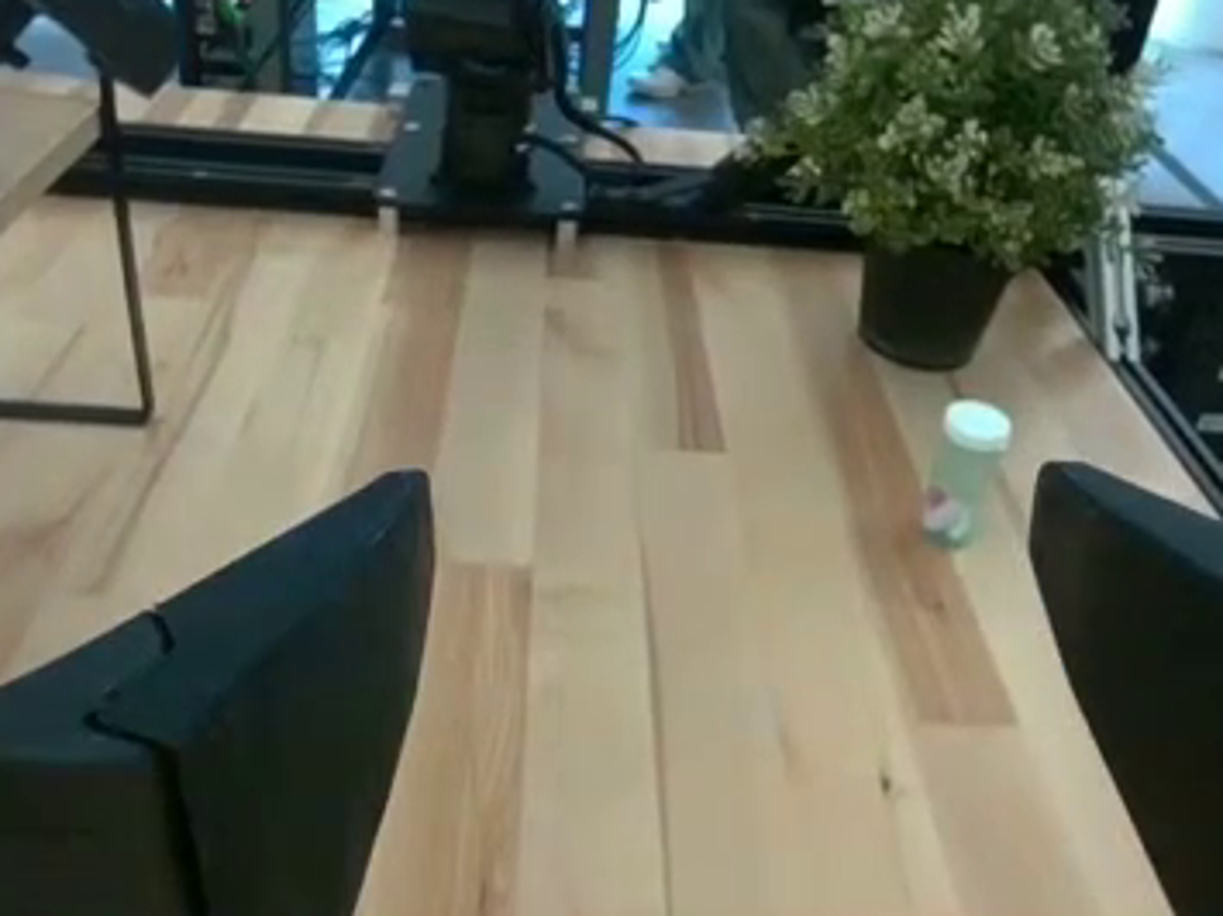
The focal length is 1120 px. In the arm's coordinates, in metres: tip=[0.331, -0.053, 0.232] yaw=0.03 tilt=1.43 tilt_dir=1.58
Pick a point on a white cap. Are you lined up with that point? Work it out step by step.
White cap: at (976, 428)
Where the gripper would land, going straight down: below the image
Offset right in the image ≈ 0.151 m
Offset up in the image ≈ 0.294 m
Image right, in the arm's axes = (cos(yaw), sin(yaw)) = (cos(0.03), sin(0.03)) = (1.000, 0.030)
Image up, in the arm's axes = (-sin(yaw), cos(yaw)) = (-0.030, 1.000)
Move = offset right * image right + offset up * image up = 0.151 * (1.000, 0.030) + 0.294 * (-0.030, 1.000) = (0.142, 0.299) m
New position = tip + move = (0.331, -0.053) + (0.142, 0.299) = (0.473, 0.246) m
Distance to move = sqrt(0.142^2 + 0.299^2) = 0.331 m
Lined up (within 0.02 m)? 0.331 >= 0.02, so no
